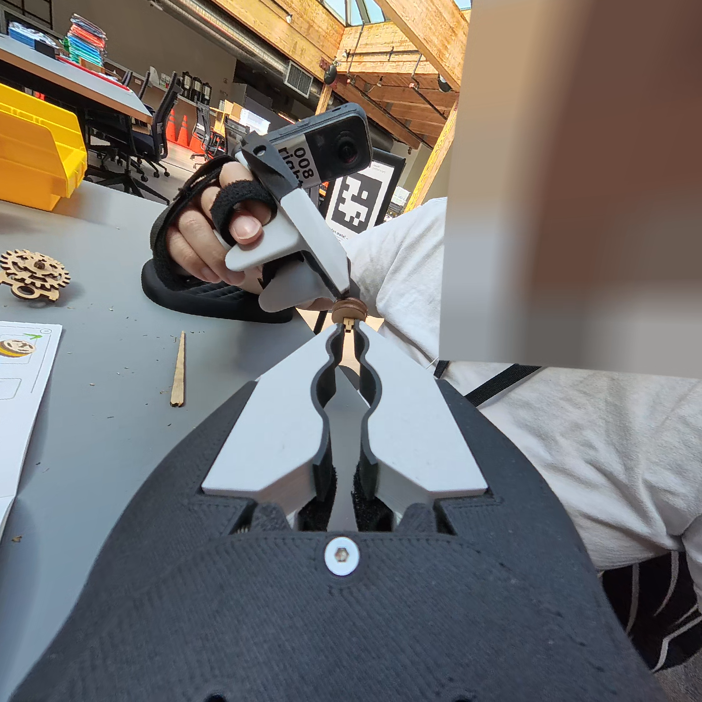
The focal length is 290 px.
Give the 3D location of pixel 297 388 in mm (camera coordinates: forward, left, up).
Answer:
(92, 17, -12)

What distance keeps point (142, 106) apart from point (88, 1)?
19.875 ft

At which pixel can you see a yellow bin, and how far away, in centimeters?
(38, 159), 35.4 centimeters

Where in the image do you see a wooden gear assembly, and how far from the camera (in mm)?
(34, 274), 252 mm

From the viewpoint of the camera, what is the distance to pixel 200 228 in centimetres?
19.4

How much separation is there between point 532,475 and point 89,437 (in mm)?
236

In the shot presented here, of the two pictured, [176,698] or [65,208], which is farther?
[65,208]

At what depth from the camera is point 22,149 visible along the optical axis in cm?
34.4

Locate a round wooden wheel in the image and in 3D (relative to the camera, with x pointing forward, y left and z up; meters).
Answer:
(348, 306), at (0.147, 0.001, 0.022)

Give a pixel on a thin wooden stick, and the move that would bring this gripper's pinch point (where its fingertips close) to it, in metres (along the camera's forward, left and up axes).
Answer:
(178,370), offset (0.102, 0.149, -0.031)

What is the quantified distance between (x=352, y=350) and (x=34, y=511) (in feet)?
1.322

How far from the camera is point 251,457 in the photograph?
0.235ft

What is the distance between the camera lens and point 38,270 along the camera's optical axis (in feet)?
0.840

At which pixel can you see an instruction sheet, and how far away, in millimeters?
(22, 399), 182 millimeters

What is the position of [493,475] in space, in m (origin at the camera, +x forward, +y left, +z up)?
(0.067, -0.032, -0.028)

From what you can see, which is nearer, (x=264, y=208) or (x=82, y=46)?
(x=264, y=208)

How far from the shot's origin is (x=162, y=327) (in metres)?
0.299

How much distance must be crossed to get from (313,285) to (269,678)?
0.589 feet

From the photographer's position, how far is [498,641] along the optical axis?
0.135ft

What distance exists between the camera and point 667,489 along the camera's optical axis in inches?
8.34

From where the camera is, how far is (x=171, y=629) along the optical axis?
0.043 meters

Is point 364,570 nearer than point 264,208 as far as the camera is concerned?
Yes

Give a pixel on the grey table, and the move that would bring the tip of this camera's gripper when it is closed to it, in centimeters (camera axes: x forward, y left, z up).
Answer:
[114,437], offset (3.7, 15.2, -7.0)
